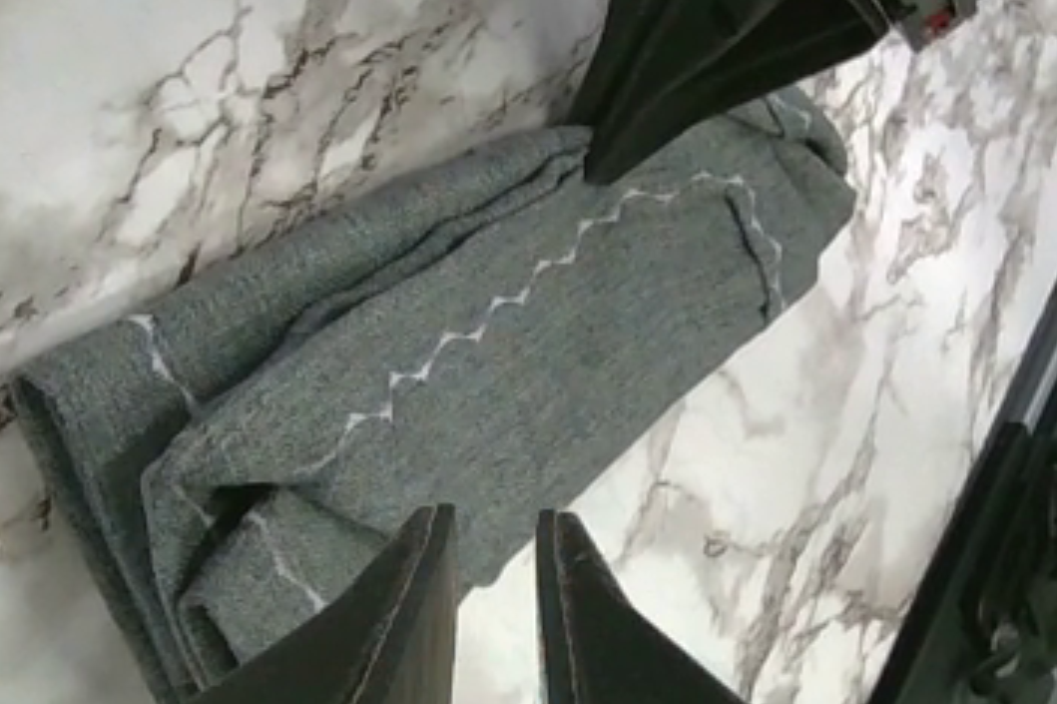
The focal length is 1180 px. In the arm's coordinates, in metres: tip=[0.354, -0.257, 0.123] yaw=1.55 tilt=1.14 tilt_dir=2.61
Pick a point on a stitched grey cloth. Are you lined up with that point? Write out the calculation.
Stitched grey cloth: at (465, 337)
Spot straight below the gripper: (188, 511)
Error right in the image: about 0.075 m
Error up in the image: about 0.035 m
Image right, in the arm's axes = (cos(yaw), sin(yaw)) = (cos(1.55), sin(1.55)) = (0.021, 1.000)
Image up, in the arm's axes = (-sin(yaw), cos(yaw)) = (-1.000, 0.021)
Move = error right * image right + error up * image up = 0.075 * (0.021, 1.000) + 0.035 * (-1.000, 0.021) = (-0.033, 0.076) m
Target = tip + move = (0.354, -0.257) + (-0.033, 0.076) = (0.321, -0.181) m
Length of the move = sqrt((-0.033)^2 + 0.076^2) = 0.083 m
Lined up (within 0.02 m)? 0.083 >= 0.02, so no
